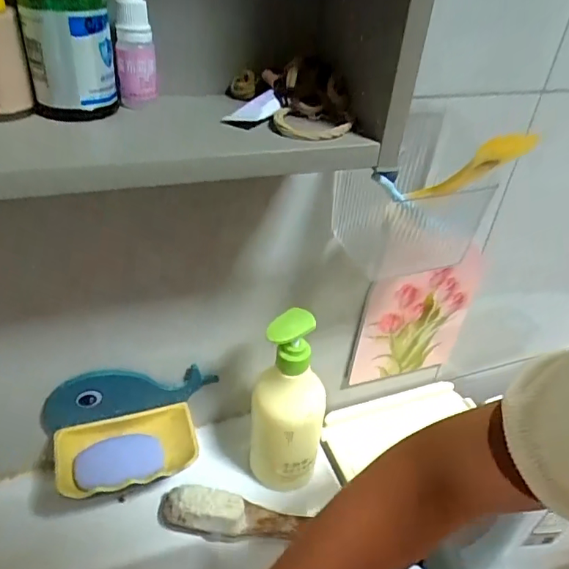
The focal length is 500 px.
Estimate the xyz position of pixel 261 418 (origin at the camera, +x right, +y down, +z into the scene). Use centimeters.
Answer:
(-2.2, 12.6, 47.3)

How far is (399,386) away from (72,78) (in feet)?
1.787

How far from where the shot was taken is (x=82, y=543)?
48.2cm

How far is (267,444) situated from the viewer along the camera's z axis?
0.486 m

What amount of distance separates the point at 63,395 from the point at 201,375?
130 mm

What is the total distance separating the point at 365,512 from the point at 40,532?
1.052 feet

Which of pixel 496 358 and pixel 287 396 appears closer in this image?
pixel 287 396

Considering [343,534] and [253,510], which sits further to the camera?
[253,510]

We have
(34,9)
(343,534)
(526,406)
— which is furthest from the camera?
(343,534)

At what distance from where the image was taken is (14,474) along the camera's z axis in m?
0.501

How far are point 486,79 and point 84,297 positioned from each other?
377mm

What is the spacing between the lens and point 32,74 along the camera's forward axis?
0.895 feet

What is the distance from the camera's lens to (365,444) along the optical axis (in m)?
0.650

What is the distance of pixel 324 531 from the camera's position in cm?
37.3

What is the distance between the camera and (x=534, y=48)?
0.425 metres

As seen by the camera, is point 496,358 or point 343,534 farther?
point 496,358

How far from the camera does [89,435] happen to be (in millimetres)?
490

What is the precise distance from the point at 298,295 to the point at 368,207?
0.445 ft

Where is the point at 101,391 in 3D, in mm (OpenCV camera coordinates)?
(-174, 101, 476)

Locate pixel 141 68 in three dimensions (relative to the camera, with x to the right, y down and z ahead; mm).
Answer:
(-84, -126, 293)

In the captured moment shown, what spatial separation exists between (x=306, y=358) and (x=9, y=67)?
0.302 m

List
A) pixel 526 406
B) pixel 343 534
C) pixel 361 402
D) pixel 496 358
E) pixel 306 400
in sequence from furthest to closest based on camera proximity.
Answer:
1. pixel 496 358
2. pixel 361 402
3. pixel 306 400
4. pixel 343 534
5. pixel 526 406

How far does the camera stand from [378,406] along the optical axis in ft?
2.176
